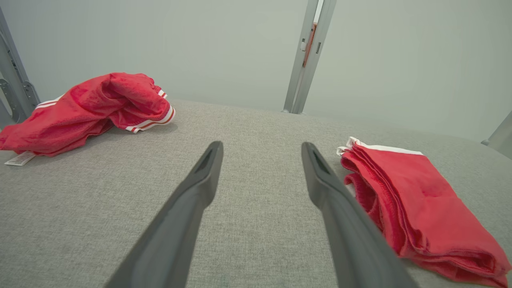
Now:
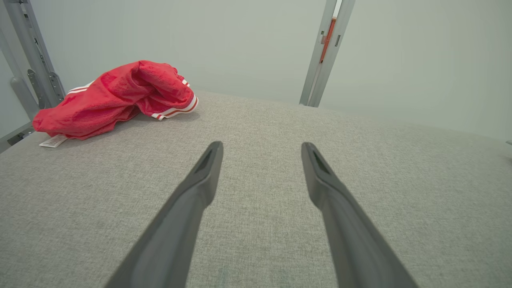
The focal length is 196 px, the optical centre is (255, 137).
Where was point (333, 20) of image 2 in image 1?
[313, 25]
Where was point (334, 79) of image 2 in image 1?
[316, 85]
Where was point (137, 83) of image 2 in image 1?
[109, 96]
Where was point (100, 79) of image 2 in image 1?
[69, 93]
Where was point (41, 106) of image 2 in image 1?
[14, 117]
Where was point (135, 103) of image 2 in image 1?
[107, 116]
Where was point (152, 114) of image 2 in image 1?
[126, 127]
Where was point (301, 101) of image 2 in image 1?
[285, 107]
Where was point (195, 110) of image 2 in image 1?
[172, 121]
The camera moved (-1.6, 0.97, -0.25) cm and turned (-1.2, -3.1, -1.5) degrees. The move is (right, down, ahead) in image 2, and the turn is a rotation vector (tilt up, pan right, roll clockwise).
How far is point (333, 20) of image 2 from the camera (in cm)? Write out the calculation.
Same point in image 1: (313, 25)
Lens distortion: small
Corrected for the turn = (313, 25) rotated by (1.2, 3.1, 1.5) degrees = (329, 19)
Disparity in x = 329 − 333 = -4 px, too small to triangulate
Estimated depth ≈ 60.9 cm
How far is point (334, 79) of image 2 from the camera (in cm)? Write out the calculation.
Same point in image 1: (316, 85)
Lens distortion: small
Corrected for the turn = (316, 85) rotated by (1.2, 3.1, 1.5) degrees = (330, 81)
Disparity in x = 330 − 334 = -4 px, too small to triangulate
Estimated depth ≈ 70.5 cm
